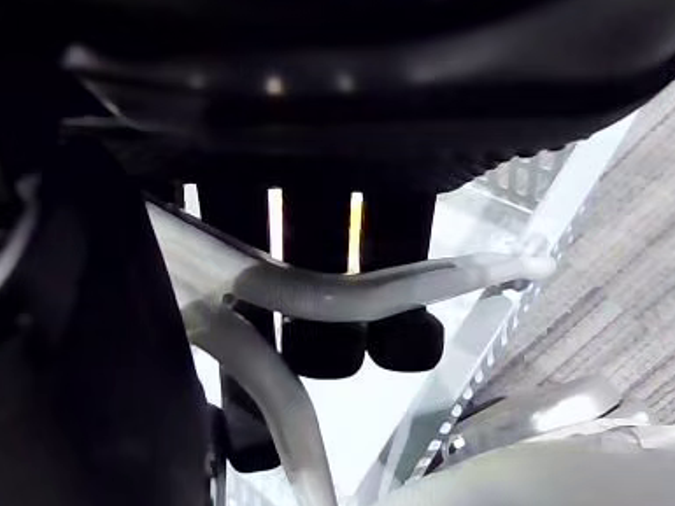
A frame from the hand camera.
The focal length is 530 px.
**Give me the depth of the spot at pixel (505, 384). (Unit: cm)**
63.4 centimetres

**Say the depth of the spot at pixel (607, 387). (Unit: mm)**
580 millimetres

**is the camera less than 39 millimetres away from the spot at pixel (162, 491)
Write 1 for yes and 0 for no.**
0

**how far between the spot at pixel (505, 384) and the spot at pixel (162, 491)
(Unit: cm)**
62.9 centimetres

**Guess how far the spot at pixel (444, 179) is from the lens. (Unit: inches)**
3.3 inches

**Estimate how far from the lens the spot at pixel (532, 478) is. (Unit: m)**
0.149 metres

